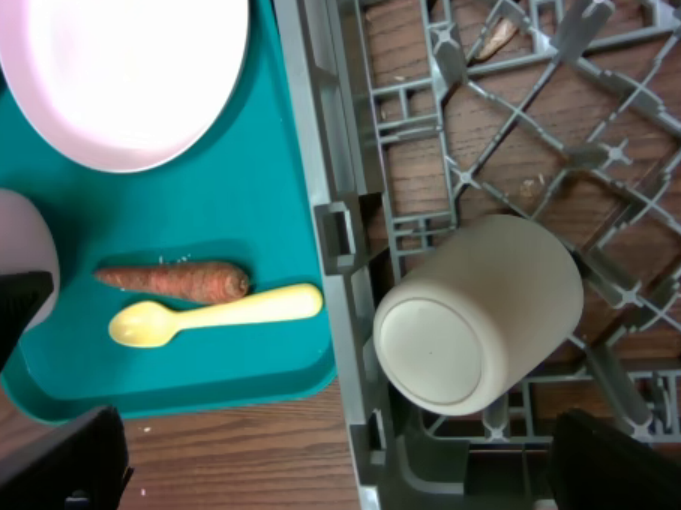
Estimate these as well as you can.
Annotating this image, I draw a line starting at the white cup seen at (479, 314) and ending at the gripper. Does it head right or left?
Left.
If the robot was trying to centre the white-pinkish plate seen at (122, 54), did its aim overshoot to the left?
No.
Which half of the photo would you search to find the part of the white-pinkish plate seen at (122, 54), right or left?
Left.
